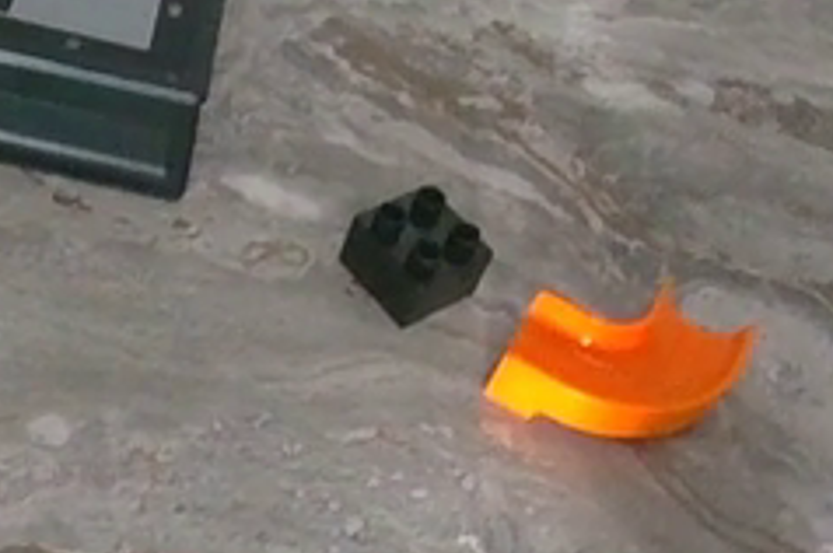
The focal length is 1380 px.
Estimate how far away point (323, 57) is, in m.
0.476
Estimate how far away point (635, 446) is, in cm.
40.1
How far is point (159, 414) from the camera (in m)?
0.367
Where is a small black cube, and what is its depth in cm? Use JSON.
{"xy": [418, 257], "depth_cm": 39.5}
